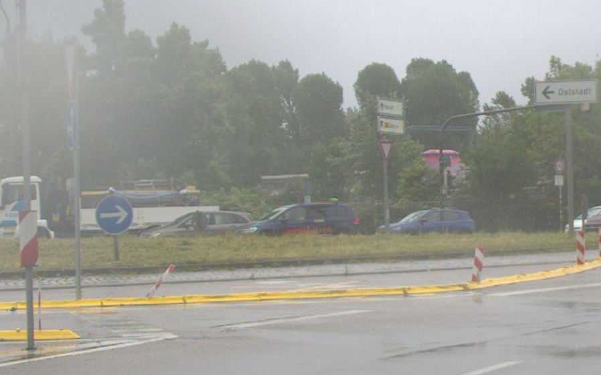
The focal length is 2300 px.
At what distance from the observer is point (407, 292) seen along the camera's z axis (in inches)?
1131

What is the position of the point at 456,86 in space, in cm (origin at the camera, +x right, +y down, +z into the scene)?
(309, -199, 4551)

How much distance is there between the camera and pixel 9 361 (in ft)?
66.4

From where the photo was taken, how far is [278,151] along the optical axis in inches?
1382

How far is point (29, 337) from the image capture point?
21.8m

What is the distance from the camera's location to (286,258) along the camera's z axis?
116 ft

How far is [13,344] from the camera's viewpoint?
21373 millimetres

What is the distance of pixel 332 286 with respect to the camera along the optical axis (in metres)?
30.6

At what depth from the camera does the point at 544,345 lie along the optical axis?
149 ft

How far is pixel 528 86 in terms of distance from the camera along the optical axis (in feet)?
148

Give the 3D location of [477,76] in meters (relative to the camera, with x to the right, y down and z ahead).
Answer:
(3.45, -2.16, 44.94)

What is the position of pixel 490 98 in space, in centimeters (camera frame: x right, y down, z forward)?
(376, -175, 4543)
